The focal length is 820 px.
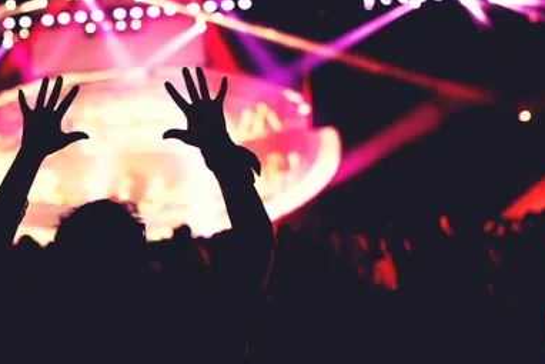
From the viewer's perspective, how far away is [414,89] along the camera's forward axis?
11.9 m

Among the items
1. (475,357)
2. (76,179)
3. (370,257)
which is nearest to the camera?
(475,357)

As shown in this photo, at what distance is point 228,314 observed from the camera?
5.37 feet

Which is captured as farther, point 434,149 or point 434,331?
point 434,149

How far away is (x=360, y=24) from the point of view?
11405 millimetres

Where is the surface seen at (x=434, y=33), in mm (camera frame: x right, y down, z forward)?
(2276, -2093, 11632)

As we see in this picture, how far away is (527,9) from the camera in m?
11.1

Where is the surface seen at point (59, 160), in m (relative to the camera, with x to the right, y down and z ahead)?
(-2.74, -0.27, 10.38)

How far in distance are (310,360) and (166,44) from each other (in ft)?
18.2

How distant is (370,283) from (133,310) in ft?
23.1

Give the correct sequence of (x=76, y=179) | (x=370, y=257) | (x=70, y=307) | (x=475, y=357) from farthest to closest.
(x=76, y=179)
(x=370, y=257)
(x=475, y=357)
(x=70, y=307)

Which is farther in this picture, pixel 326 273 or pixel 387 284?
pixel 387 284

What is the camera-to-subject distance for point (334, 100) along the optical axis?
1146 cm

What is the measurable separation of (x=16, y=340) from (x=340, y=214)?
398 inches

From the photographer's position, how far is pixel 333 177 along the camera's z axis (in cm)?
1145

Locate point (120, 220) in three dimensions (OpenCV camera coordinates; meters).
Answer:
(-0.30, 0.08, 1.59)

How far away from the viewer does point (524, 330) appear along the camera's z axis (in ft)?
25.6

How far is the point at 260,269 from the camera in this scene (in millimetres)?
1667

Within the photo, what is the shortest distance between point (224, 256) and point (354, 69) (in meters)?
10.1

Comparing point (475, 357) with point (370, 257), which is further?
point (370, 257)

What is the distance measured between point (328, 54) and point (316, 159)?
1.46 meters

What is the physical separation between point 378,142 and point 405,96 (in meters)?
0.79

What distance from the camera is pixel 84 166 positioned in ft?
34.1
